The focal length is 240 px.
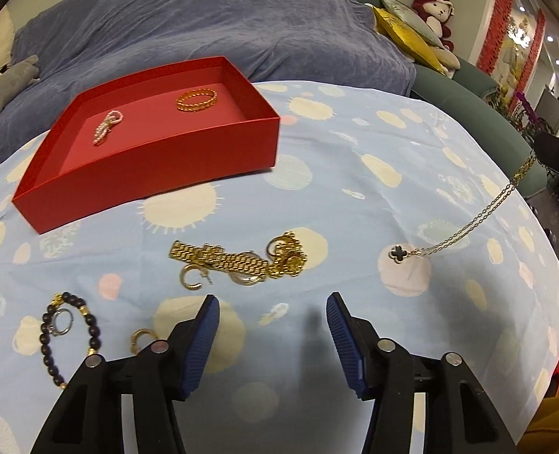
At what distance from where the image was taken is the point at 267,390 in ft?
0.35

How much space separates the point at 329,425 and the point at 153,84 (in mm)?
433

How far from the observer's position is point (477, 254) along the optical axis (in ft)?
0.60

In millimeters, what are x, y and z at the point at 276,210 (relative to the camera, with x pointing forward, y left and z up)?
(182, 2, 13)

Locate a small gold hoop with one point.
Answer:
[137,335]

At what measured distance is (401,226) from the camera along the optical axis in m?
0.19

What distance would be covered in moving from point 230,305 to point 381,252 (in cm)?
11.5

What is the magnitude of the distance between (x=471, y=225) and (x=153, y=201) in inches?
12.56

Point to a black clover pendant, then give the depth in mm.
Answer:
(398, 252), 170 mm

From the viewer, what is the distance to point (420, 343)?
12.7cm

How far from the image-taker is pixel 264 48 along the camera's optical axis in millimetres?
645

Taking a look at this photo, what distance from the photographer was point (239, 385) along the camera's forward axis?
0.346 ft

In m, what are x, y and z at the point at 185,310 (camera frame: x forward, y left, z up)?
(0.127, 0.055, -0.048)

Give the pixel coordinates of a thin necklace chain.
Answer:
(479,216)

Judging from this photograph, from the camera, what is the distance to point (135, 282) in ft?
0.43

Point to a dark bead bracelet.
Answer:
(93,330)

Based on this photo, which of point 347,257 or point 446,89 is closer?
point 347,257

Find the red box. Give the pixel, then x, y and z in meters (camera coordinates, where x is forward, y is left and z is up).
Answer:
[149, 162], at (0.151, 0.093, 0.048)

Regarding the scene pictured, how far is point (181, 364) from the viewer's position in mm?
67

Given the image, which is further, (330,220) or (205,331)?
(330,220)

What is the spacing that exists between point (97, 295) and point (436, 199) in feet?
1.04

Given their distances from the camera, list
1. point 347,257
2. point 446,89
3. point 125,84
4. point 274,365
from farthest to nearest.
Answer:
point 446,89
point 125,84
point 347,257
point 274,365

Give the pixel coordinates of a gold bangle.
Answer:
[196,98]
